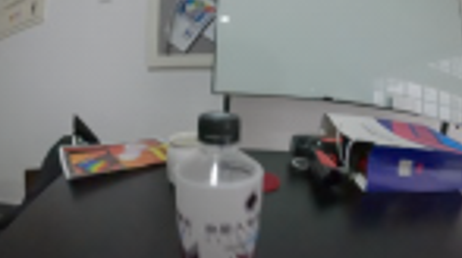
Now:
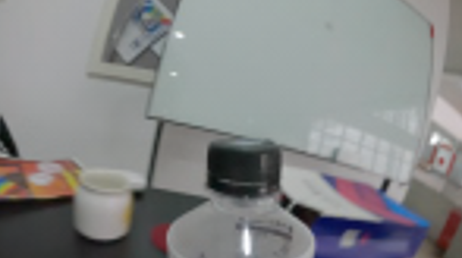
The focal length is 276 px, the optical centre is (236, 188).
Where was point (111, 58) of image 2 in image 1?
[167, 50]
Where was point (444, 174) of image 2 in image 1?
out of view
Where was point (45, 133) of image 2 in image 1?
[119, 128]
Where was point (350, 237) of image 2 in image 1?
[405, 167]
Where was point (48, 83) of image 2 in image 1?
[112, 84]
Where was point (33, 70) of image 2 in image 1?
[93, 76]
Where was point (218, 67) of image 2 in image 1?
[268, 39]
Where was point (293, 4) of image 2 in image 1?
out of view
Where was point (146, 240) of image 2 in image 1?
hidden
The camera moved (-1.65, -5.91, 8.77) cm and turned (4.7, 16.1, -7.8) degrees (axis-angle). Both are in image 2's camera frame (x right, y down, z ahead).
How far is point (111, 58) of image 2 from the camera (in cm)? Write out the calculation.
Match in image 1: (167, 50)
Lens distortion: too large to triangulate
Depth by eye ~ 107.2 cm
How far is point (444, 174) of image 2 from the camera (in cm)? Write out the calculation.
Match in image 1: out of view, so can't triangulate
Depth by eye ~ 340.8 cm
